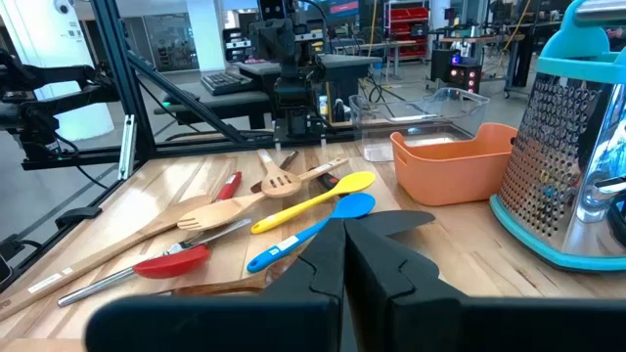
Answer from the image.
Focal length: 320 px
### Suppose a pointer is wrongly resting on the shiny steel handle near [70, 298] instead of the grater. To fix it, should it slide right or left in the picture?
Right.

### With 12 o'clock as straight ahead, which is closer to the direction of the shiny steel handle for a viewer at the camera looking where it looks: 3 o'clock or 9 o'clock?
9 o'clock.

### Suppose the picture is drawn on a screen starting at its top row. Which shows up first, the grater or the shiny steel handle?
The grater.

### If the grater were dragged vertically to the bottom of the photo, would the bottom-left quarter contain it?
No.

